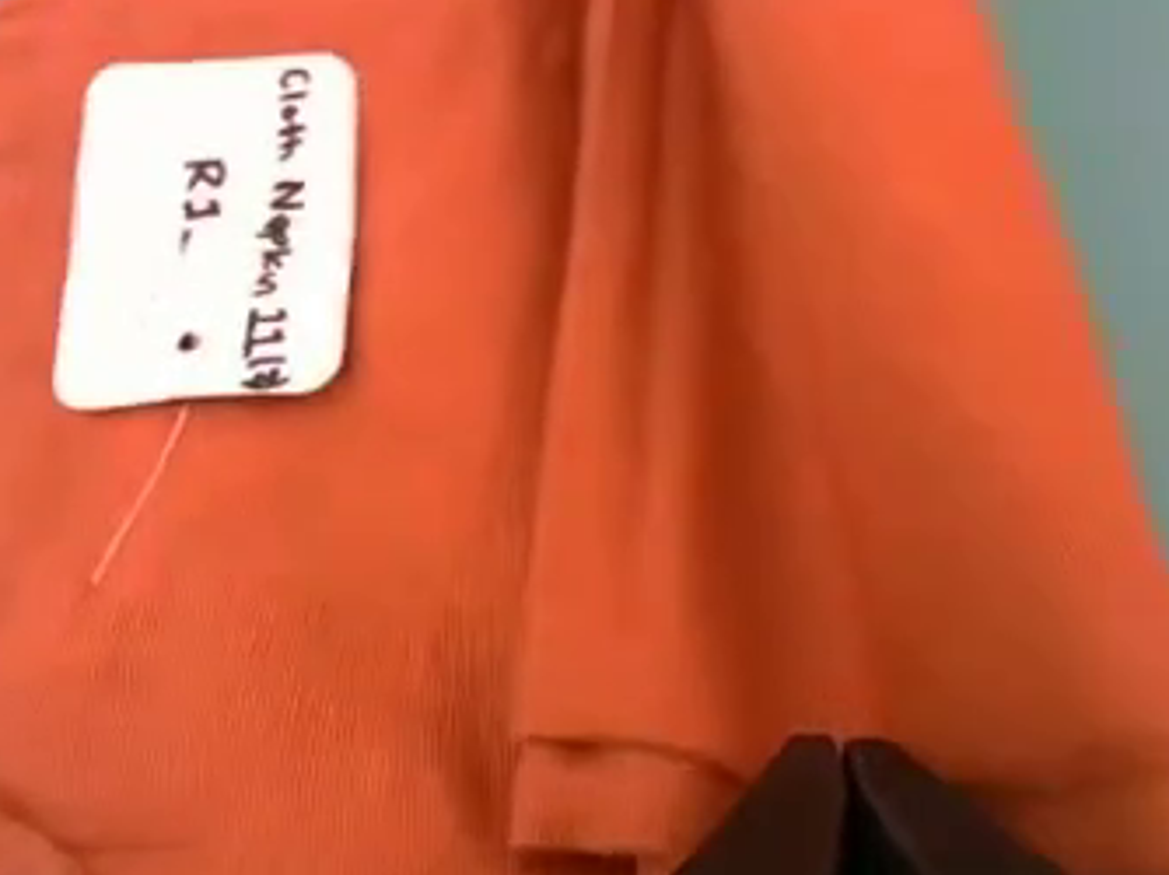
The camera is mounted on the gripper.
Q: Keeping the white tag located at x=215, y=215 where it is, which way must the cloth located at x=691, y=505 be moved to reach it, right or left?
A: left
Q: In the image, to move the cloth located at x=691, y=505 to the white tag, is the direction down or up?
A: up
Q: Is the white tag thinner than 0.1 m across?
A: Yes
